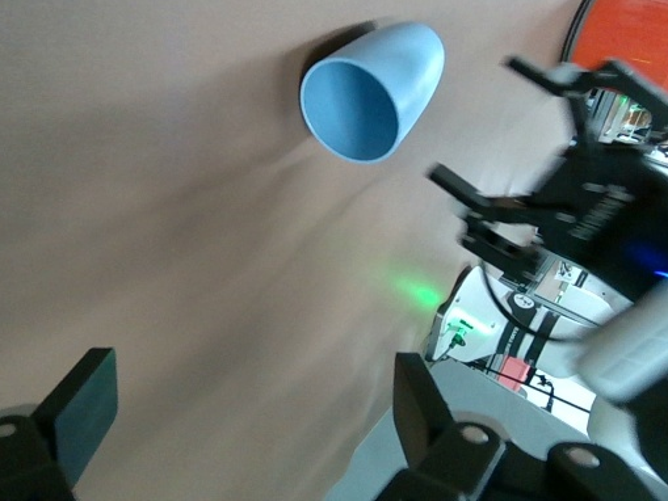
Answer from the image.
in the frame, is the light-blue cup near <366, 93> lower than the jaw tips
Nope
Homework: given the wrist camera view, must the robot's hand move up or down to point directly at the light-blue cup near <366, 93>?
up
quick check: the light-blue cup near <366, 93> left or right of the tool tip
right
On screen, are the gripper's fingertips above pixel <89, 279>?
Nope
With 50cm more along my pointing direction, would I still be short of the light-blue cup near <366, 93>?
Nope
